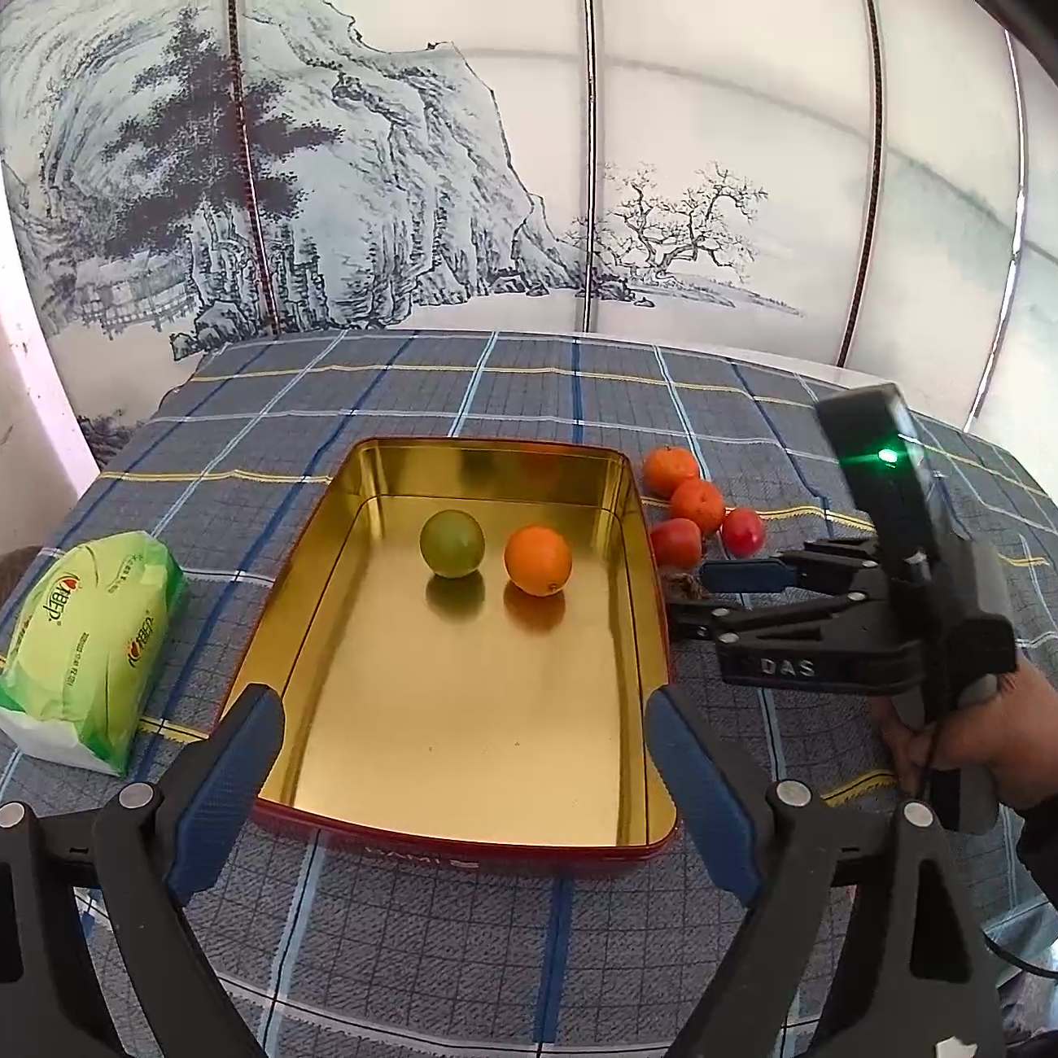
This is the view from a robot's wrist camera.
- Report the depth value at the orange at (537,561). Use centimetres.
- approx. 25.7 centimetres
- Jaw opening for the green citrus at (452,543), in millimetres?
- approx. 35 millimetres
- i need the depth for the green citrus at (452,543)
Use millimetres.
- approx. 267 millimetres
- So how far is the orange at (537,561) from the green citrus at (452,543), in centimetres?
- approx. 4.6 centimetres
